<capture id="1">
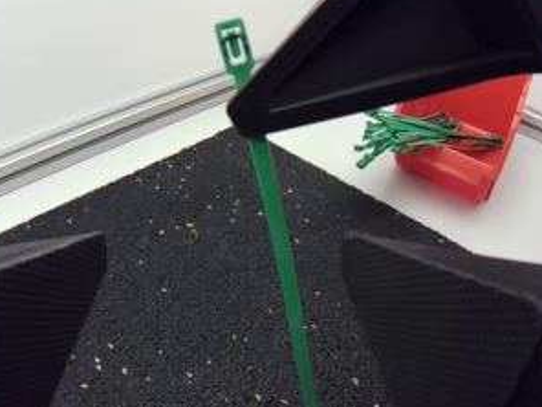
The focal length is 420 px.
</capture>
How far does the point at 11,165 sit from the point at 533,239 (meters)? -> 0.621
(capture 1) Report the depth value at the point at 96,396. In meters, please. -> 0.255
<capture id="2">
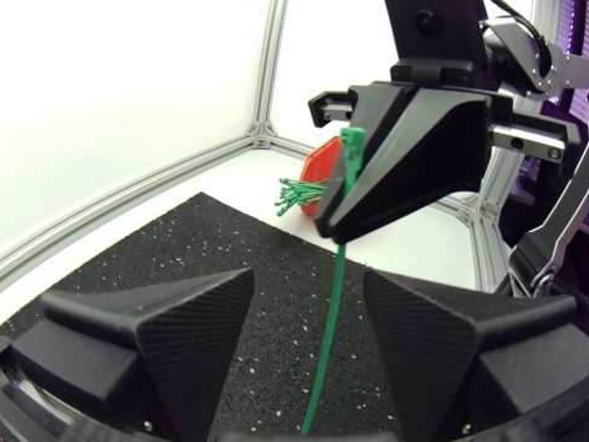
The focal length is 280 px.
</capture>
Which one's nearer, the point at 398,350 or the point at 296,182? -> point at 398,350
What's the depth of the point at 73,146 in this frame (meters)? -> 0.365
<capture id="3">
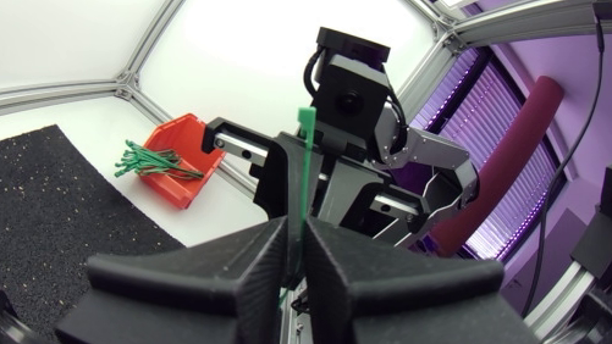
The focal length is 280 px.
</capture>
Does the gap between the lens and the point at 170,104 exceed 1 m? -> No
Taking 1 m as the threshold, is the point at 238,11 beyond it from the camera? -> No
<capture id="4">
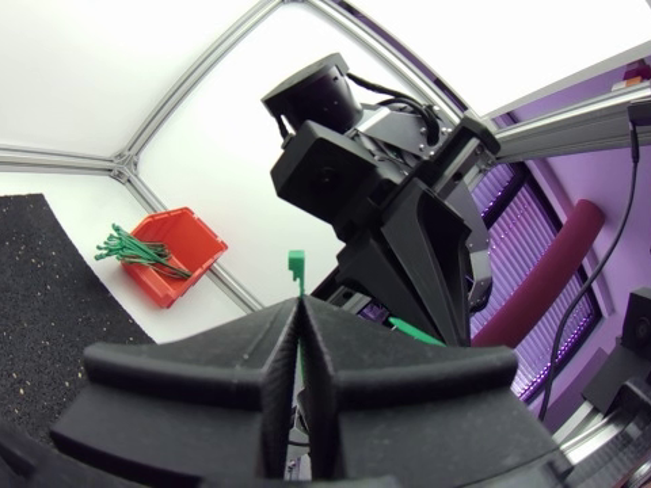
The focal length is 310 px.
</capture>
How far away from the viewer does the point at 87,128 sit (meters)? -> 0.529
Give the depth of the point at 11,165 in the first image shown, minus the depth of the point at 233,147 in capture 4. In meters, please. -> -0.342
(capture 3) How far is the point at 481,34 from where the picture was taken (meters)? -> 0.536
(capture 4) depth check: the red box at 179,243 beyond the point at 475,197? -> No
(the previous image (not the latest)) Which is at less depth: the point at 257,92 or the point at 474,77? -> point at 257,92
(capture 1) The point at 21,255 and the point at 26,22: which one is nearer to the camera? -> point at 21,255
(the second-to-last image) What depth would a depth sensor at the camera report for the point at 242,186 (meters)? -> 0.806
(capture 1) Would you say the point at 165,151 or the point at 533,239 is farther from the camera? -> point at 165,151
